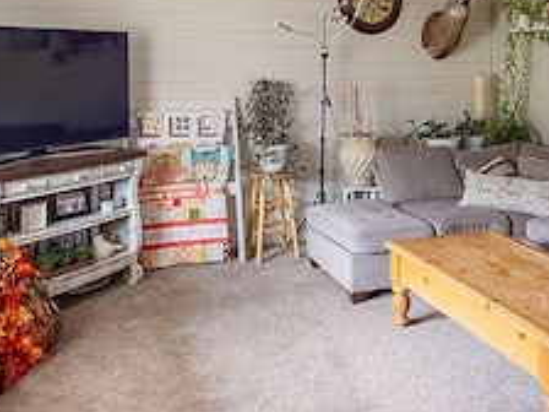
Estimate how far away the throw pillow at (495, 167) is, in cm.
460.2
